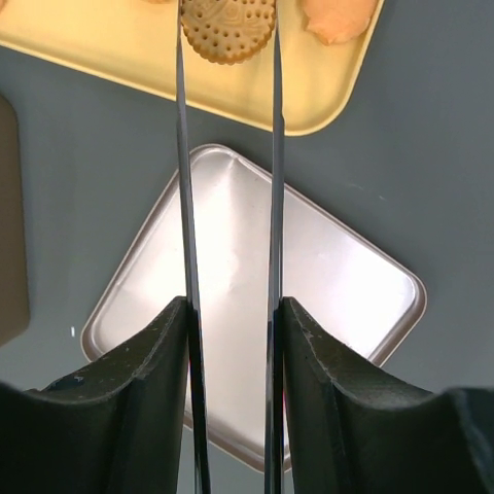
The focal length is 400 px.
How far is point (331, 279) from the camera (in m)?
0.275
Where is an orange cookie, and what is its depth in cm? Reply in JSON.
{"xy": [337, 21], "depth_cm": 22.7}
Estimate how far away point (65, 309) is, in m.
0.302
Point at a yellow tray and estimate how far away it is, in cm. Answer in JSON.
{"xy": [119, 41], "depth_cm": 25.4}
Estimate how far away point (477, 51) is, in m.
0.235
